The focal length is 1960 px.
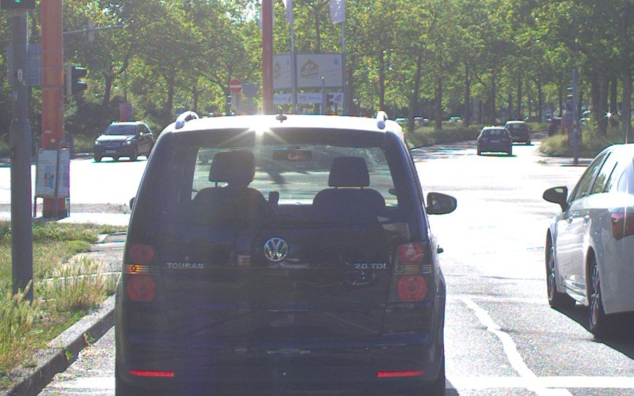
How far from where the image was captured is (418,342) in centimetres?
947

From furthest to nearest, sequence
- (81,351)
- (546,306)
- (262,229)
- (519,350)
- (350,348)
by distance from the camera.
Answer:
(546,306), (519,350), (81,351), (262,229), (350,348)

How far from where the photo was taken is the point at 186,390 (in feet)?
30.7

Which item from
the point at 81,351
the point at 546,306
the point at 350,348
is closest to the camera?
the point at 350,348

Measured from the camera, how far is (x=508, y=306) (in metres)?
17.4

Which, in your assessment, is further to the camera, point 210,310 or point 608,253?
point 608,253

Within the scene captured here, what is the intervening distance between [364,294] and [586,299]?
7.55 metres

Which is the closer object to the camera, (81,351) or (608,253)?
(81,351)

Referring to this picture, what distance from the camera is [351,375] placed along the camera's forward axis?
933 centimetres

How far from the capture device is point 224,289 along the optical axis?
9.40 m

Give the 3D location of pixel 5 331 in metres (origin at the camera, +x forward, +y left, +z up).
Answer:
(11.50, 1.82, -0.78)

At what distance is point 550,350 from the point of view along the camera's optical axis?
548 inches

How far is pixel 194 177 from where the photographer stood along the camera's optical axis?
11.4 metres

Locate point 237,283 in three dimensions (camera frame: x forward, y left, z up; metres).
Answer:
(9.42, 0.38, -0.41)

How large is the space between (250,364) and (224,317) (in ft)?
0.88

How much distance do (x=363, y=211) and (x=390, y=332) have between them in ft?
1.93

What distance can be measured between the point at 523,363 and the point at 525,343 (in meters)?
1.36

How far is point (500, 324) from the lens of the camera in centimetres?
1568

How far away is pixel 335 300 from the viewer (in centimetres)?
947

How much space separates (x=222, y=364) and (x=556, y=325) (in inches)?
271

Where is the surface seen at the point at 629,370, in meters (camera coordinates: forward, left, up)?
(12.65, -2.02, -1.11)

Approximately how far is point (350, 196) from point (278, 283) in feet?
1.77

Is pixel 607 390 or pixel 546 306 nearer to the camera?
pixel 607 390
